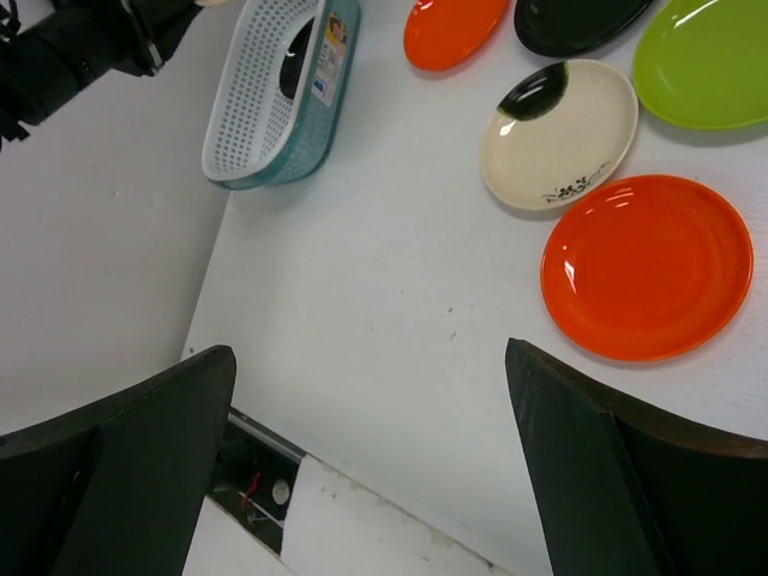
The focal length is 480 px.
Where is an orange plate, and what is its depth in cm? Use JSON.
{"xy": [646, 264], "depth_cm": 36.8}
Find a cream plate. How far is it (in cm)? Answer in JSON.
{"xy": [558, 137], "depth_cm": 44.7}
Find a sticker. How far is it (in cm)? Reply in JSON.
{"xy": [334, 47], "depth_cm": 63.9}
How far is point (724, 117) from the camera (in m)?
0.353
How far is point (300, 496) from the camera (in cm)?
55.9
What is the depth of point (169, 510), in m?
0.105
